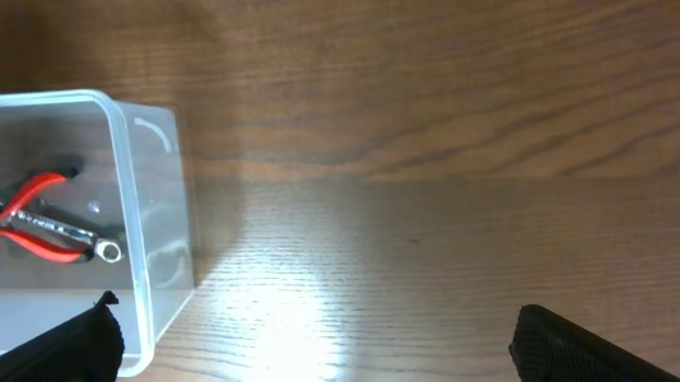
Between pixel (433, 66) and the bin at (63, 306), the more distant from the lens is the bin at (63, 306).
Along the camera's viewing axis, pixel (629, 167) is 0.31 meters out.
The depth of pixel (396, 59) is 0.30 meters.
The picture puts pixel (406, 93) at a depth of 0.31 meters.
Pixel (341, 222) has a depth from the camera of 0.33 meters.
